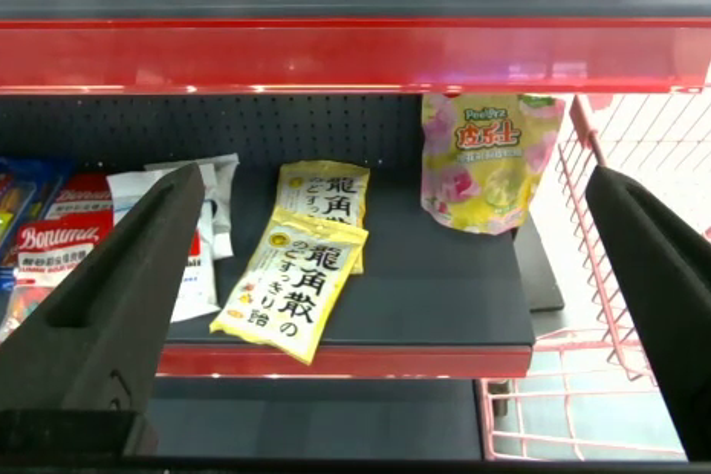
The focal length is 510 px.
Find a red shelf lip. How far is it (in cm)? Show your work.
Location: (344, 54)
Endpoints: (294, 18), (294, 91)
Span in pixels = 91 − 18 = 73 px
Actual span ≈ 3.9 cm
Distance from the camera = focal length × actual span ÷ span in pixels = 510 × 3.9 ÷ 73 = 27.2 cm
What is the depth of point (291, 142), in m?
0.748
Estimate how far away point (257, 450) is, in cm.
87.7
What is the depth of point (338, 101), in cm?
70.3
